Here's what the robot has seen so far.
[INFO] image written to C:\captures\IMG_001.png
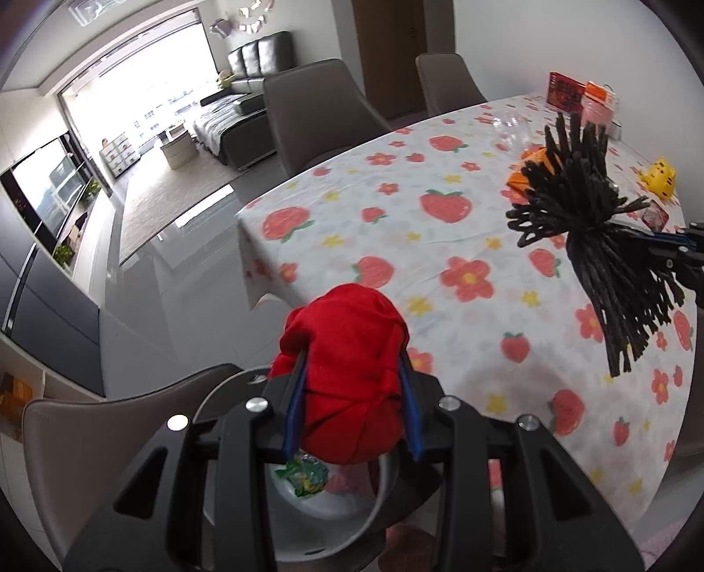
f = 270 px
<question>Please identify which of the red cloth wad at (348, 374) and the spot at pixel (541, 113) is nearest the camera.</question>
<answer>the red cloth wad at (348, 374)</answer>
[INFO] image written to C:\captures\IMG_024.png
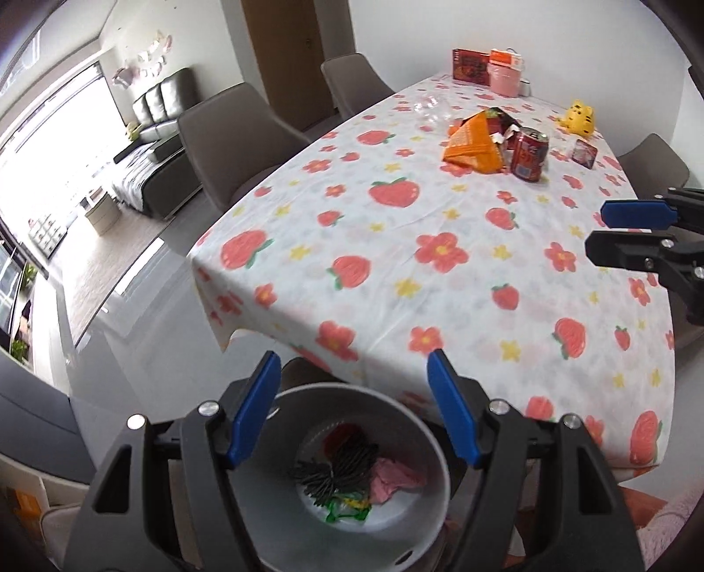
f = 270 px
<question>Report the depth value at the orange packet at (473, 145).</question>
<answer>39.5 centimetres</answer>
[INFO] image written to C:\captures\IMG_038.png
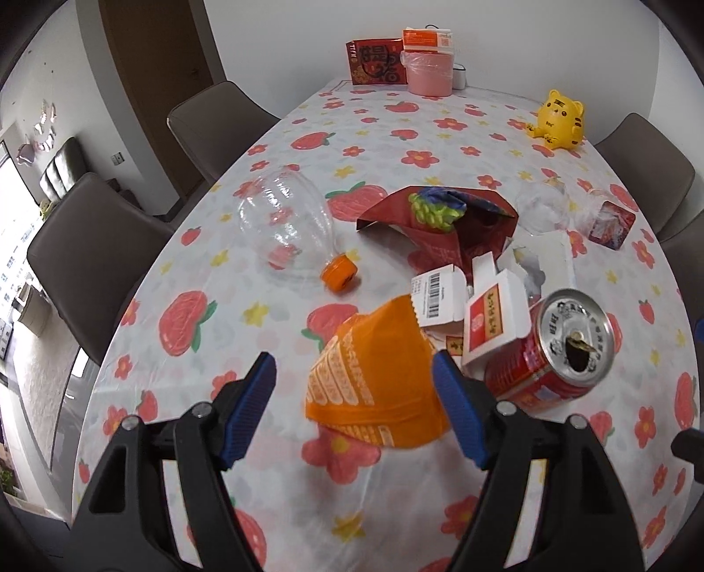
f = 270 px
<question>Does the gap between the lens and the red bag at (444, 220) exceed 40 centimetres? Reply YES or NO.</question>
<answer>NO</answer>
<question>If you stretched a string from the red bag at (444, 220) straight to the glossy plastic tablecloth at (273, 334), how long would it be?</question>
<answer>16.7 centimetres</answer>
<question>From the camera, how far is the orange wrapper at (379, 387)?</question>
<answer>13.8 centimetres</answer>
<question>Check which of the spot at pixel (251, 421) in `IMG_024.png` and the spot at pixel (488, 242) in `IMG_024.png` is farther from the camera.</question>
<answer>the spot at pixel (488, 242) in `IMG_024.png`</answer>
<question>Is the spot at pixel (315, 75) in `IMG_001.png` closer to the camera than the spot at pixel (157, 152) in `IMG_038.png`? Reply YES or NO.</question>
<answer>YES</answer>
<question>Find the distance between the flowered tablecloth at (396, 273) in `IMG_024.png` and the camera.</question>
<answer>30.8 centimetres</answer>
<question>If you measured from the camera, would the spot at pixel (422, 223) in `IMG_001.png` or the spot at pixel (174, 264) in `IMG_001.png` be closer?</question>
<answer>the spot at pixel (422, 223) in `IMG_001.png`</answer>
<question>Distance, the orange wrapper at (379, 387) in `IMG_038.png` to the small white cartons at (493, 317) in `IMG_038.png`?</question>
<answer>7.5 centimetres</answer>
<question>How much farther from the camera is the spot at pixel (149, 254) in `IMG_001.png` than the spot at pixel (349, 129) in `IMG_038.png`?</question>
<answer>119.8 centimetres</answer>
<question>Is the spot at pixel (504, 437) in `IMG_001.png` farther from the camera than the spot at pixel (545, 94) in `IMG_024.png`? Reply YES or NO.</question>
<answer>NO</answer>
